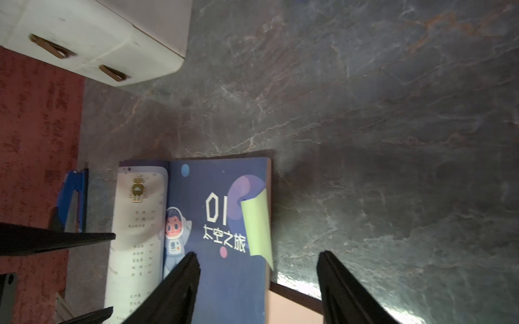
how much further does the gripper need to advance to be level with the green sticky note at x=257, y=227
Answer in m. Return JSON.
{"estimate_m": 0.081}
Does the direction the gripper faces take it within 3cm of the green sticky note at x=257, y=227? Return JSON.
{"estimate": false}
